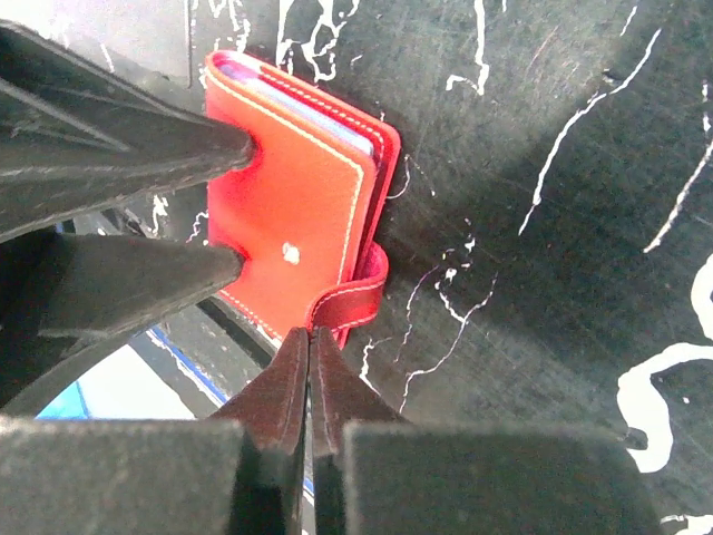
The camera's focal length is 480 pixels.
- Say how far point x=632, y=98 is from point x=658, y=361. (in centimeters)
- 6.7 cm
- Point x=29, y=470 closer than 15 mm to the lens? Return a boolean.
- false
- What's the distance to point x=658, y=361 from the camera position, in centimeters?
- 13.1 cm
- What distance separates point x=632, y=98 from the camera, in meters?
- 0.108 m
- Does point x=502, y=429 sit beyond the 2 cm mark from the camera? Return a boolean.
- true
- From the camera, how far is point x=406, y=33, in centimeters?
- 12.9 cm
